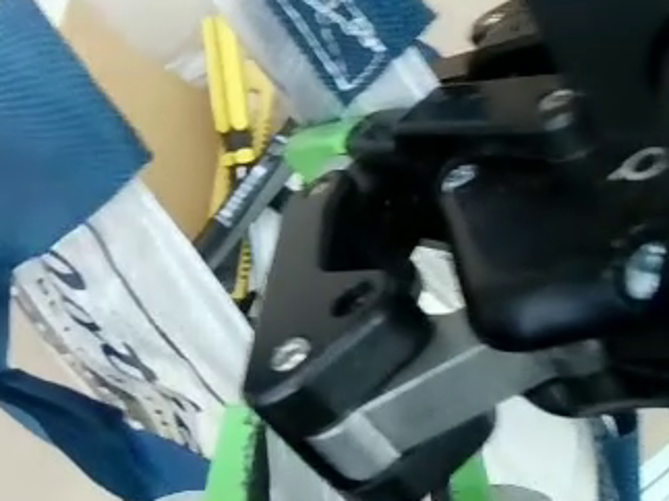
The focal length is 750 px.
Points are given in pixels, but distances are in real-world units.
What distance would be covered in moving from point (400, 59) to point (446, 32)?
1.006 ft

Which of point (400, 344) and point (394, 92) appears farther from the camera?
point (394, 92)

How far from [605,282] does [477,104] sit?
4.1 cm

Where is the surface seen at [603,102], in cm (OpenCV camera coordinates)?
(2.8, -1.6, 7.4)

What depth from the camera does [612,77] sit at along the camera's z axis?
0.071 m

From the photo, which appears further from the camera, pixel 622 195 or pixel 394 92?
pixel 394 92

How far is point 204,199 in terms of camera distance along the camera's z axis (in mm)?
381

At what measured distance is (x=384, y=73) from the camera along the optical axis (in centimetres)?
13.8

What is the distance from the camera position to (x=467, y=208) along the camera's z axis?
0.098 metres

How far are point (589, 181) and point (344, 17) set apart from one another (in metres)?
0.071

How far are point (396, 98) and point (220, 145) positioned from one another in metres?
0.253

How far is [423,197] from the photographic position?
120mm

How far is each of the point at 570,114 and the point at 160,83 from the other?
0.328 metres

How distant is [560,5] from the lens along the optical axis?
69mm

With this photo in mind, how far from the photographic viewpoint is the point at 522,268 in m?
0.083

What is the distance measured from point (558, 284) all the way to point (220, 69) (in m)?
0.306

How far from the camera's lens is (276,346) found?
0.315 ft

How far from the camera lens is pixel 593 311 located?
0.076 meters

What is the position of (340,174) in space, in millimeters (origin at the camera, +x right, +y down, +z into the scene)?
(1, -13, 128)

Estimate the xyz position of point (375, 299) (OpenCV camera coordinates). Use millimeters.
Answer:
(5, 6, 91)
